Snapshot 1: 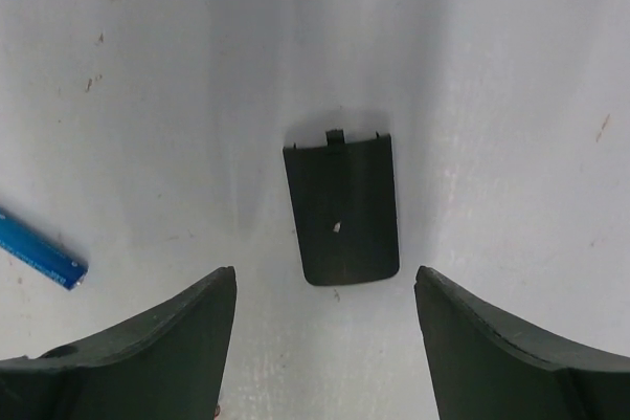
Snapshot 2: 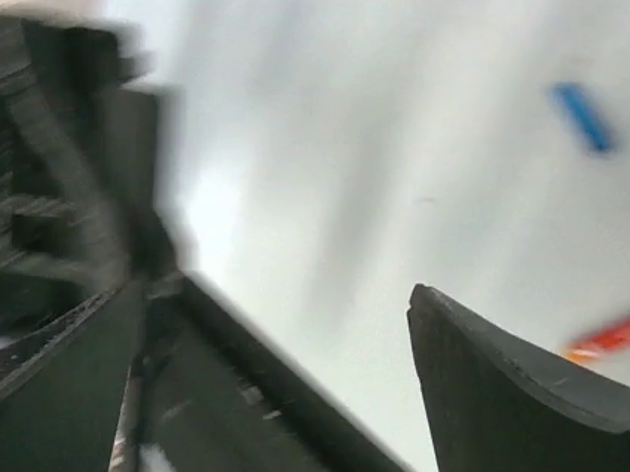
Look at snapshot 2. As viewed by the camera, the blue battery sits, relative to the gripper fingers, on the right.
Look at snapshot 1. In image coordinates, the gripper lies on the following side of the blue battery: right.
